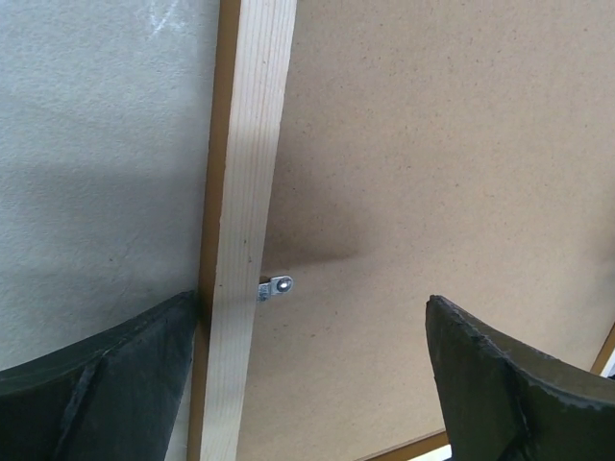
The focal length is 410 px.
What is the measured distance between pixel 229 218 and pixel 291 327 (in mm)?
65

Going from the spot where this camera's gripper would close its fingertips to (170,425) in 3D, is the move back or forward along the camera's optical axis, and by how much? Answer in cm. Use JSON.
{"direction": "back", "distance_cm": 2.4}

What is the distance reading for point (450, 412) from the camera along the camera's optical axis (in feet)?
0.376

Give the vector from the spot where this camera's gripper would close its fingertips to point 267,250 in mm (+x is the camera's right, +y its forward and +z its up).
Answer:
(-16, 5, 18)

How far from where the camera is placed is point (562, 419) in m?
0.060

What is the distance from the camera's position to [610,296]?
0.305 metres

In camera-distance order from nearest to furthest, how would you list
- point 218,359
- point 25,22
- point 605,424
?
1. point 605,424
2. point 25,22
3. point 218,359

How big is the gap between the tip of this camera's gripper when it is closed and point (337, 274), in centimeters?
2.8

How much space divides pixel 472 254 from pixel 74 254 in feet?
0.572

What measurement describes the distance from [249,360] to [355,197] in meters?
0.079

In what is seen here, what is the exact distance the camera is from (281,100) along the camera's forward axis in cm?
12.3

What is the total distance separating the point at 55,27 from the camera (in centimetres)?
10.4

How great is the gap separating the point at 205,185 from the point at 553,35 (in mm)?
156

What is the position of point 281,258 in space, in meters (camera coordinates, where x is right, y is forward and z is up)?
(-0.010, 0.157, -0.011)

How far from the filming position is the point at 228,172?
4.90 inches

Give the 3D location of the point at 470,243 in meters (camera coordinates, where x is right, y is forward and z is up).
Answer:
(0.082, 0.203, -0.007)

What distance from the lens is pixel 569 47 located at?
0.174 metres

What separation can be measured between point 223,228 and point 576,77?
0.175 metres

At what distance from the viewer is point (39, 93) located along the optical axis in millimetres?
109

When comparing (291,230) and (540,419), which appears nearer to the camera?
(540,419)

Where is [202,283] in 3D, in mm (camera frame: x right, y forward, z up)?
(-36, 146, -19)

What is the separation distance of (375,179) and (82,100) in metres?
0.100

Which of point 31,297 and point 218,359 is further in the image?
point 218,359

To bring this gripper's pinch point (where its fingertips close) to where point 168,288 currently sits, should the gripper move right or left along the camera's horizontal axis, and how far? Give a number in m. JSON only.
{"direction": "left", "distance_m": 0.049}

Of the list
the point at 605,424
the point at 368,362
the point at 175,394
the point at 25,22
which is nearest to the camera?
the point at 605,424

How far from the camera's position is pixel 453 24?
14.6cm

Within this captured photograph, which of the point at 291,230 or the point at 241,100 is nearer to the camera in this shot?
the point at 241,100
